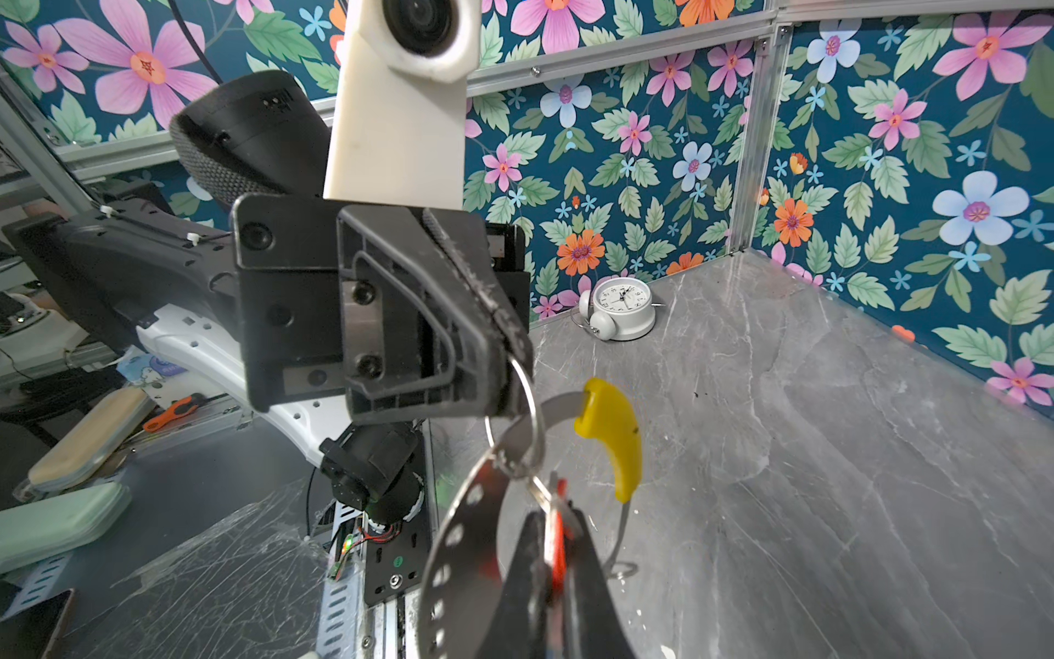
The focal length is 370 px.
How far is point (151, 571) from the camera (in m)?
0.445
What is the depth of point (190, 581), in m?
0.430
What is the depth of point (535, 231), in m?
0.703
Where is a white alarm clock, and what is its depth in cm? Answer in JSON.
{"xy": [620, 319], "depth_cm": 62.6}
